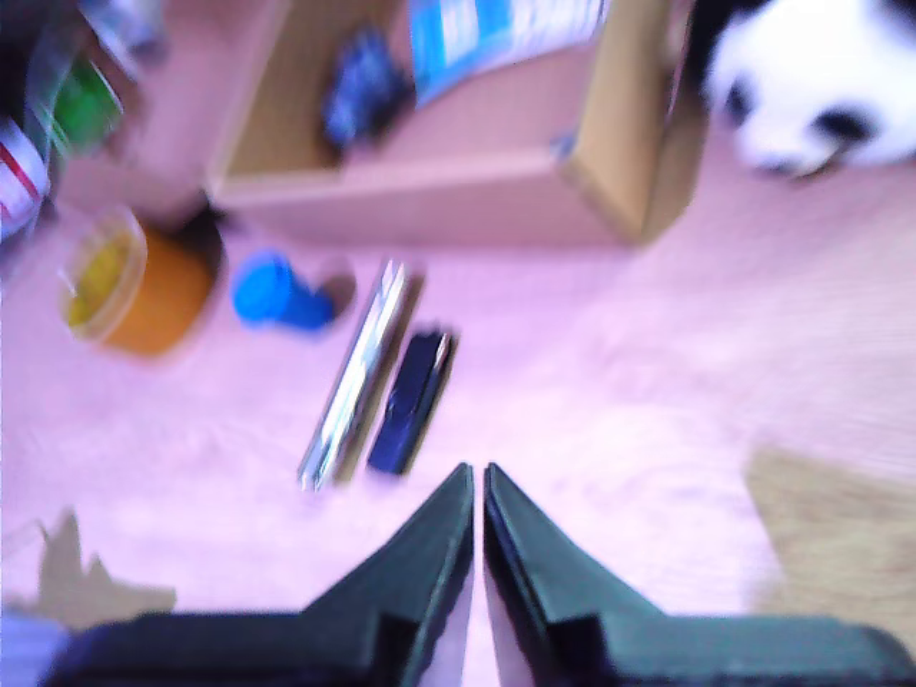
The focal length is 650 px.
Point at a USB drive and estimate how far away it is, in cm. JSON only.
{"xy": [421, 375], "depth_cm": 28.7}
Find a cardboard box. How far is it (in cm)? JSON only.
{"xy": [570, 146], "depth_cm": 20.3}
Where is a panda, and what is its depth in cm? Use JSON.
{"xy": [809, 78], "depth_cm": 19.9}
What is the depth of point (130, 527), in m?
0.38
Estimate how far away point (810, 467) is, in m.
0.20
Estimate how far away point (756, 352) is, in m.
0.22
